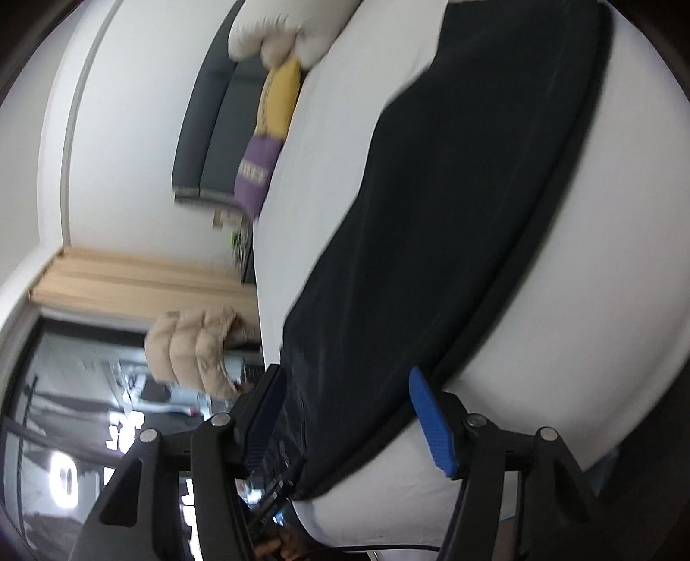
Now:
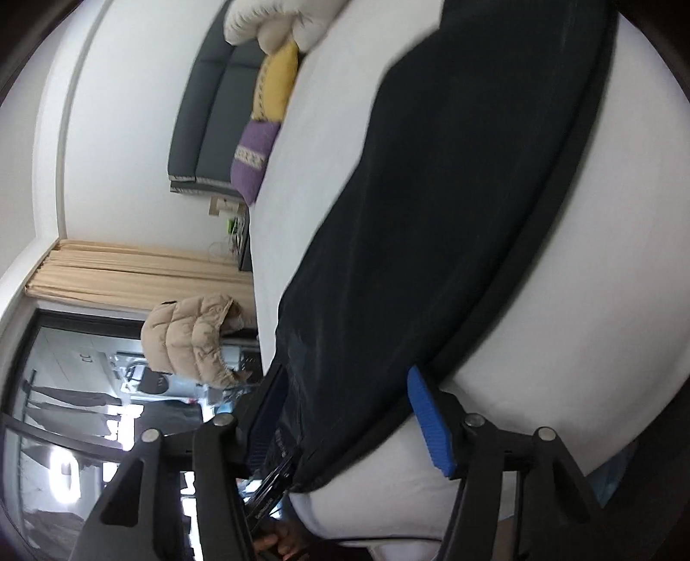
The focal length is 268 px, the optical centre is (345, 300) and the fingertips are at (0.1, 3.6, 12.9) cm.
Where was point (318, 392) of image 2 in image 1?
[320, 404]
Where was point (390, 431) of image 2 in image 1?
[392, 436]
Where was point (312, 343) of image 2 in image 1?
[315, 362]
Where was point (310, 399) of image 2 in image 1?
[313, 411]
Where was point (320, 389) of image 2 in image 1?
[323, 402]
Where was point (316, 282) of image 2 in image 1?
[319, 305]
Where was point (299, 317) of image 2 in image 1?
[302, 337]
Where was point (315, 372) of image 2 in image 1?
[318, 387]
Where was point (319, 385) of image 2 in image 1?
[322, 398]
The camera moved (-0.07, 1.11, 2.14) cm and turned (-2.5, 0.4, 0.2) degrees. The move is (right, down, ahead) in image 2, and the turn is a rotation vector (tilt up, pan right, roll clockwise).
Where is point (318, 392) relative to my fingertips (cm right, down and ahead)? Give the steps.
Same point in image 1: (320, 404)
Lens distortion: small
With the camera's turn undone = (320, 404) rotated by (2.5, -0.4, -0.2) degrees = (319, 391)
Disparity in x = 319 - 318 = 1 px, too small to triangulate
Depth by eye ≈ 25.9 cm
Right of the camera ≈ -2.8 cm
Down from the camera ≈ 9.3 cm
Offset = (right, down, depth) - fingertips = (-2.8, 9.3, 25.9) - (0.1, 3.6, 12.9) = (-2.9, 5.7, 13.0) cm
Between the fingers? no
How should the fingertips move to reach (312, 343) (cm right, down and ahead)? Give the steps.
Same point in image 1: (315, 362)
Lens distortion: small
With the camera's turn undone = (315, 362) rotated by (2.5, -0.4, -0.2) degrees = (314, 350)
Disparity in y = 350 - 343 = 7 px, too small to triangulate
Depth by eye ≈ 28.9 cm
Right of the camera = (x - centre x) · depth / focal length = (312 - 345) · 28.9 / 268 = -3.6 cm
Down from the camera = (y - centre y) · depth / focal length = (343 - 300) · 28.9 / 268 = 4.6 cm
Offset = (right, down, depth) - fingertips = (-3.6, 4.6, 28.9) - (0.1, 3.6, 12.9) = (-3.7, 1.0, 16.0) cm
Between the fingers? no
